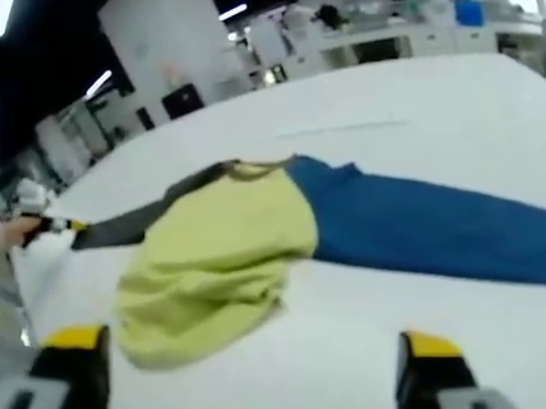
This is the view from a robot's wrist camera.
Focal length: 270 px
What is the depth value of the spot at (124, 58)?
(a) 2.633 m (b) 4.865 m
(a) 2.633 m
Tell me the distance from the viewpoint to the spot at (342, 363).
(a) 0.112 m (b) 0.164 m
(b) 0.164 m
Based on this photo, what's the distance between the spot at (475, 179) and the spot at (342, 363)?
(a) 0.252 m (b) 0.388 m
(a) 0.252 m
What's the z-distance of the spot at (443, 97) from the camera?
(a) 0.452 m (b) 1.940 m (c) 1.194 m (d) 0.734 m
(a) 0.452 m
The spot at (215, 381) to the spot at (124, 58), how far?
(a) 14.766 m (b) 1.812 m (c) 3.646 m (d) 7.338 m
(c) 3.646 m
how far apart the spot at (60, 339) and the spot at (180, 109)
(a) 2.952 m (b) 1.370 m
(a) 2.952 m
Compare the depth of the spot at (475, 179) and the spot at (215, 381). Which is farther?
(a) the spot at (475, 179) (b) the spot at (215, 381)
(a) the spot at (475, 179)
